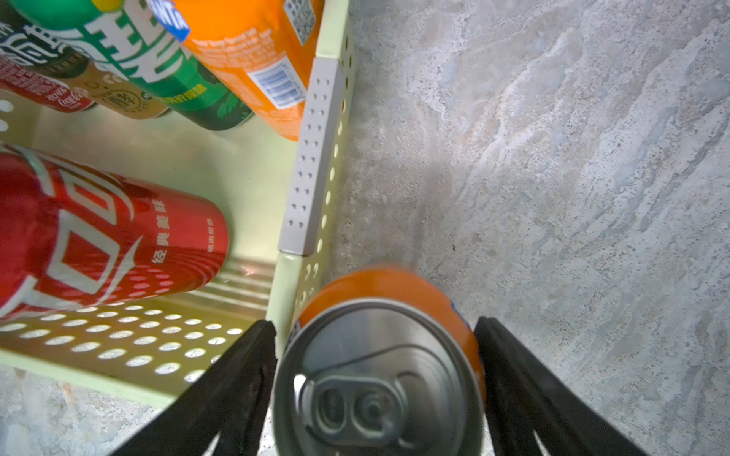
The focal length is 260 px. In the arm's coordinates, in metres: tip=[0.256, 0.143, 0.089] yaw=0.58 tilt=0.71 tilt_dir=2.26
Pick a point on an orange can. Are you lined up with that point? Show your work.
Orange can: at (379, 379)
Going straight down, the gripper lands at: (371, 371)
Error right in the image: about 0.004 m
Error up in the image: about 0.007 m (measured parallel to the ground, though from here the point appears below the landing spot)
Image right, in the arm's axes = (cos(yaw), sin(yaw)) = (cos(0.58), sin(0.58)) = (0.836, 0.548)
Image up, in the arm's axes = (-sin(yaw), cos(yaw)) = (-0.548, 0.836)
Move = error right * image right + error up * image up = 0.004 * (0.836, 0.548) + 0.007 * (-0.548, 0.836) = (0.000, 0.008) m
Goal = tip + move = (0.256, 0.143) + (0.000, 0.008) = (0.256, 0.151) m
Length of the move = sqrt(0.000^2 + 0.008^2) = 0.008 m
Lined up (within 0.02 m)? 0.008 < 0.02, so yes
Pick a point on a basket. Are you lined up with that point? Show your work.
Basket: at (312, 158)
Going straight down, the gripper lands at: (371, 371)
Error right in the image: about -0.028 m
Error up in the image: about 0.082 m
Image right, in the arm's axes = (cos(yaw), sin(yaw)) = (cos(0.58), sin(0.58)) = (0.836, 0.548)
Image up, in the arm's axes = (-sin(yaw), cos(yaw)) = (-0.548, 0.836)
Move = error right * image right + error up * image up = -0.028 * (0.836, 0.548) + 0.082 * (-0.548, 0.836) = (-0.068, 0.053) m
Goal = tip + move = (0.256, 0.143) + (-0.068, 0.053) = (0.188, 0.196) m
Length of the move = sqrt((-0.068)^2 + 0.053^2) = 0.086 m
Lined up (within 0.02 m)? 0.086 >= 0.02, so no
